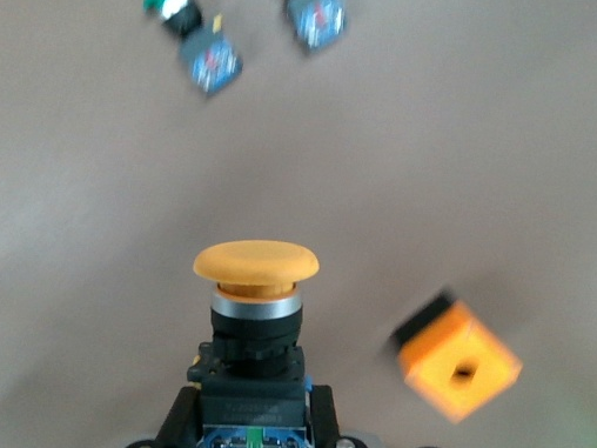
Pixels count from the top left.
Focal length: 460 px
- Does the gap between the lens and the yellow button at pixel (256, 263) exceed 220 mm? Answer in JSON.
- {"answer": false}
- How far away from the viewer does the point at (1, 381) sit in mm? Answer in JSON.
- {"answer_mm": 457}
- What distance is the point at (106, 245) from the camera at in mm? Answer in JSON.
- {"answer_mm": 411}
